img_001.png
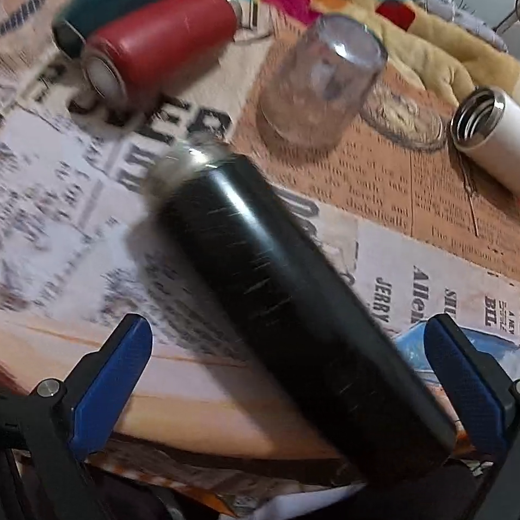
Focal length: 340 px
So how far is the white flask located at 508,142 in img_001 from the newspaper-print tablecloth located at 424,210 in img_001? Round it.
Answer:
12 cm
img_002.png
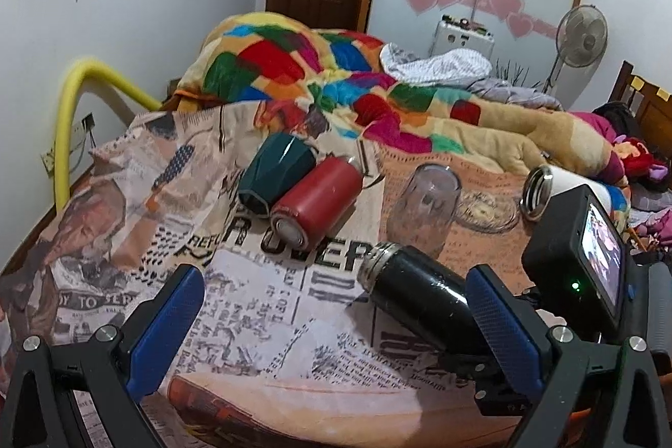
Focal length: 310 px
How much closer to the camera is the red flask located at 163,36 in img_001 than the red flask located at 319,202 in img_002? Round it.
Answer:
14 cm
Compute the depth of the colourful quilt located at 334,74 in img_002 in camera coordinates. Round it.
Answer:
92 cm
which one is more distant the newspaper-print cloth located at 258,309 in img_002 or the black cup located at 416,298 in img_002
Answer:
the newspaper-print cloth
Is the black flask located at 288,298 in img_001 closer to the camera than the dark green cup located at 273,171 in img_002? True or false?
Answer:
true
